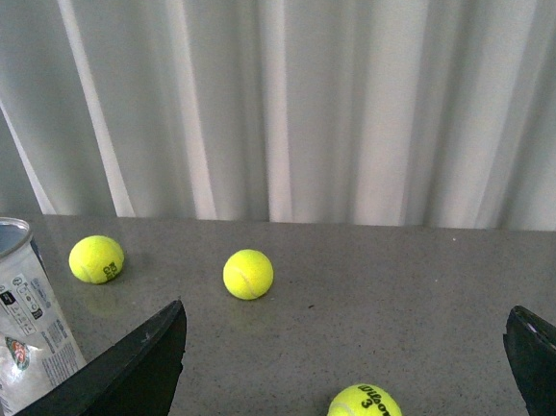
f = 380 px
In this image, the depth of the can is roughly 0.28 m.
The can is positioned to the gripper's left.
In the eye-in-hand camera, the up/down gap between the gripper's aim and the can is 0.16 m down.
